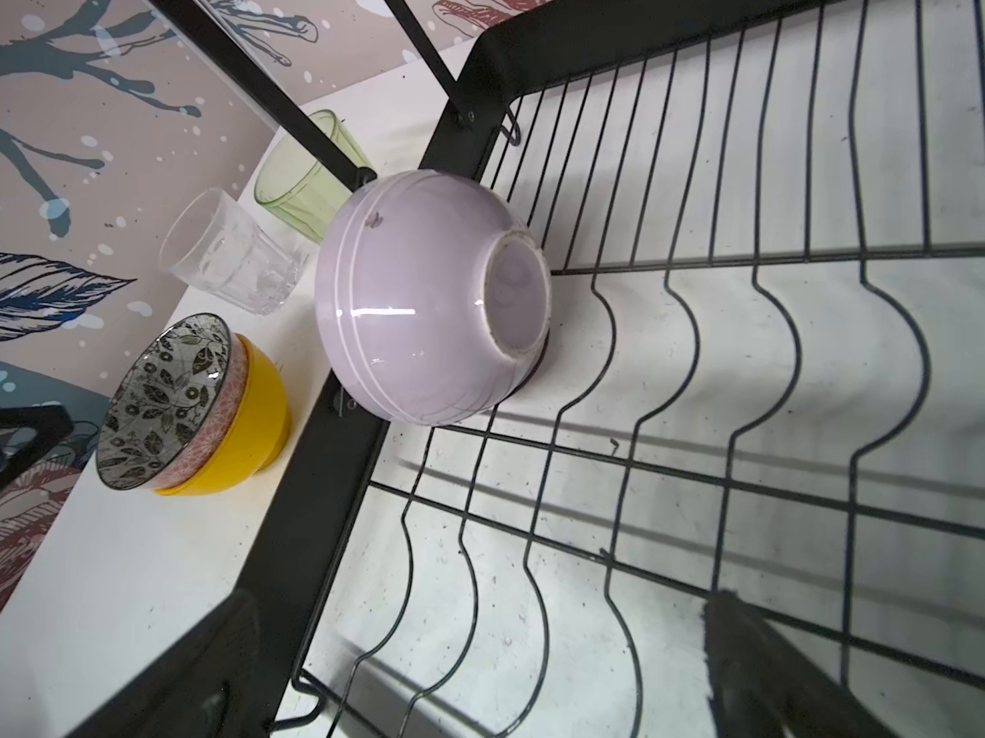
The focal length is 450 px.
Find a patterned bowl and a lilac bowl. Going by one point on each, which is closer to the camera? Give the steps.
Patterned bowl: at (178, 397), depth ≈ 34.5 cm
Lilac bowl: at (432, 286), depth ≈ 16.7 cm
Depths: 16.7 < 34.5
Closer: lilac bowl
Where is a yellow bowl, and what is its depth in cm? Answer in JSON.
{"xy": [258, 433], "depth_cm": 30.4}
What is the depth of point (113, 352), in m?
0.581
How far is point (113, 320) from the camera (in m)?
0.579
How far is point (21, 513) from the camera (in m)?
0.525
